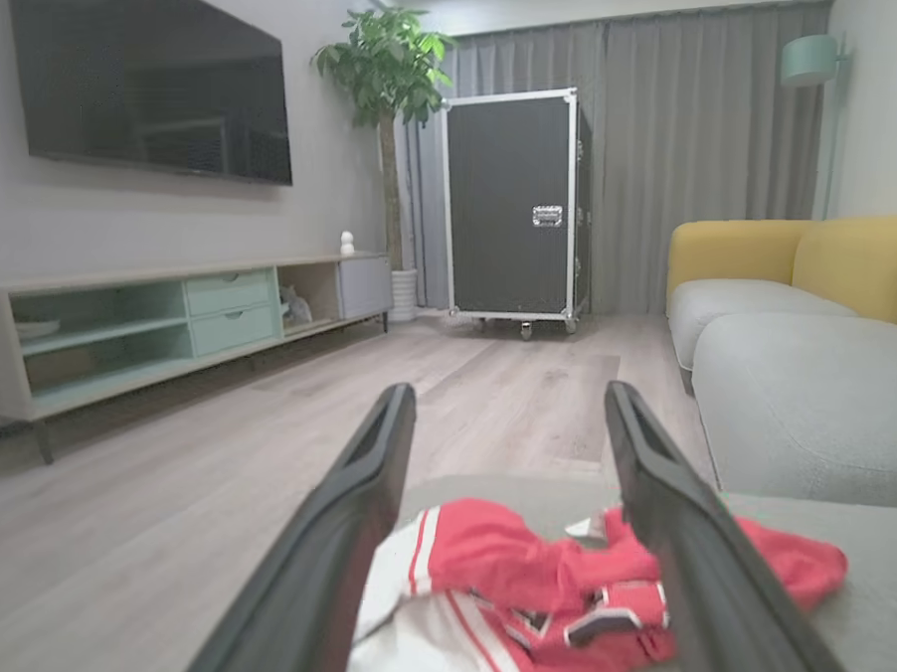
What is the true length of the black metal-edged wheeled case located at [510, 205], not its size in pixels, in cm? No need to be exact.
Around 117 centimeters, longest side.
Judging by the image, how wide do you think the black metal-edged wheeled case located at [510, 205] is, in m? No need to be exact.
0.69 meters wide.
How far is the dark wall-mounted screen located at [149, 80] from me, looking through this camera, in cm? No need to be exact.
About 174 centimeters from the camera.
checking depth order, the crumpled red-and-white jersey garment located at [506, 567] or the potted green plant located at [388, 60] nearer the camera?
The closer one is the crumpled red-and-white jersey garment.
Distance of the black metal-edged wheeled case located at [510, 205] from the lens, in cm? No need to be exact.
It's 258 centimeters away.
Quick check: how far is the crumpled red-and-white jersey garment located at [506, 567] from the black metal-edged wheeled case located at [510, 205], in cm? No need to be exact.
248 centimeters
